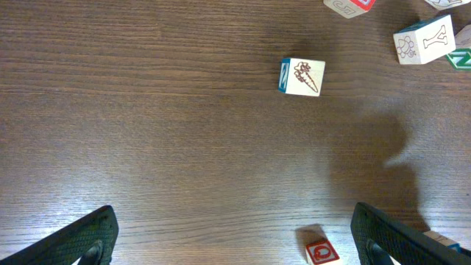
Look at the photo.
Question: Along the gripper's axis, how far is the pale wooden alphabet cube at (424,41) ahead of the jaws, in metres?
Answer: 0.145 metres

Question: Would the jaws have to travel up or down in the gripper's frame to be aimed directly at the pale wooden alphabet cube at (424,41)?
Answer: up

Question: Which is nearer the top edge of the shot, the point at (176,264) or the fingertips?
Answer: the fingertips

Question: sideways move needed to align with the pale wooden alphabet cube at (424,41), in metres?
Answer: 0.161 metres to the right

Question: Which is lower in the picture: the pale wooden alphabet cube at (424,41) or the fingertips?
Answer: the fingertips

